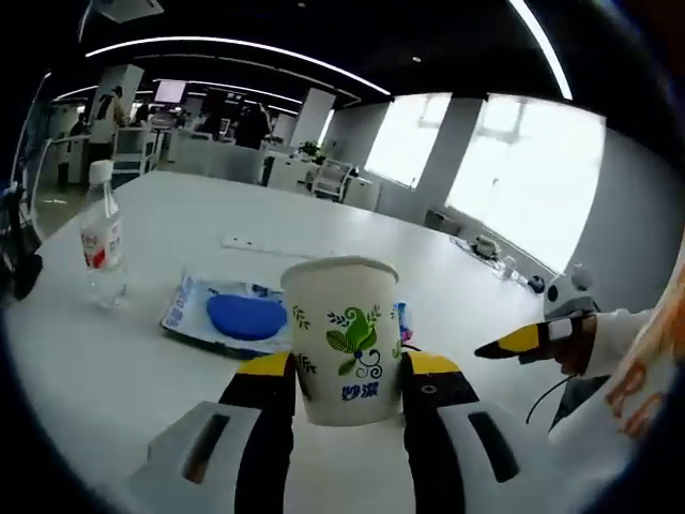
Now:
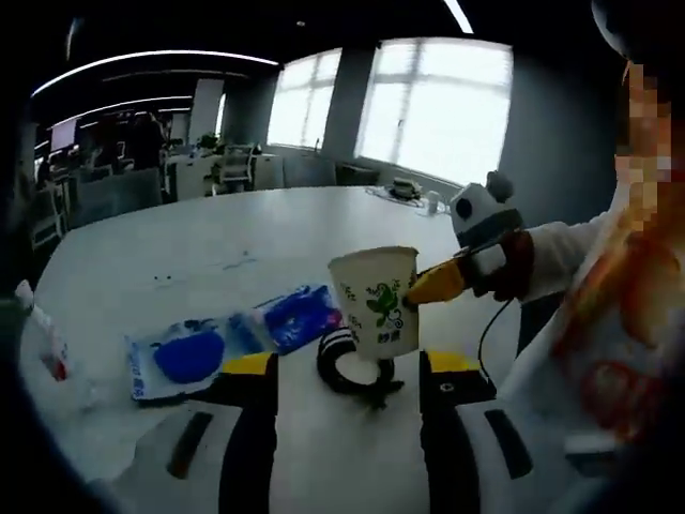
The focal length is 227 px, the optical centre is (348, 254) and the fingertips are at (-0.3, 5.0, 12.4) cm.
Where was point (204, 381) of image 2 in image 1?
[251, 343]
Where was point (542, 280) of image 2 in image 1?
[599, 358]
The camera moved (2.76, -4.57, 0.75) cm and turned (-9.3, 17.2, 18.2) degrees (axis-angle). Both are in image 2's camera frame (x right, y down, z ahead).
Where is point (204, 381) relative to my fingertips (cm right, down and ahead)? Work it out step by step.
Match in image 1: (251, 343)
Lens distortion: too large to triangulate
Depth by eye ~ 20.2 cm
Right of the camera ~ -17.6 cm
Down from the camera ~ 15.6 cm
Offset = (right, down, depth) - fingertips = (-17.6, 15.6, 20.2) - (-0.3, 5.0, 12.4) = (-17.3, 10.6, 7.8) cm
Would the fingertips close on that exact spot? no
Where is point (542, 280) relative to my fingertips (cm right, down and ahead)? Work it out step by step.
Match in image 1: (599, 358)
Lens distortion: too large to triangulate
Depth by eye ~ 18.7 cm
Right of the camera ~ 22.1 cm
Down from the camera ~ 3.0 cm
Offset = (right, down, depth) - fingertips = (22.1, 3.0, 18.7) - (-0.3, 5.0, 12.4) = (22.4, -2.0, 6.3) cm
Would the fingertips close on that exact spot? no
